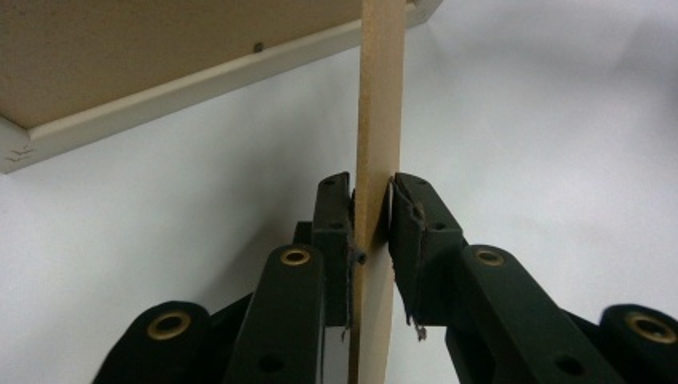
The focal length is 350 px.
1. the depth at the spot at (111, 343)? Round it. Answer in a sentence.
The spot at (111, 343) appears at a camera distance of 13 centimeters.
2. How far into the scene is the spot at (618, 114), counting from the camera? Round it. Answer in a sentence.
Seen from the camera, the spot at (618, 114) lies at a depth of 21 centimeters.
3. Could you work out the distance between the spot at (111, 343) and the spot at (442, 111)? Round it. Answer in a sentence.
Going straight from the spot at (111, 343) to the spot at (442, 111) covers 19 centimeters.
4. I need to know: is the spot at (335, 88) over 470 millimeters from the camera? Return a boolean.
False
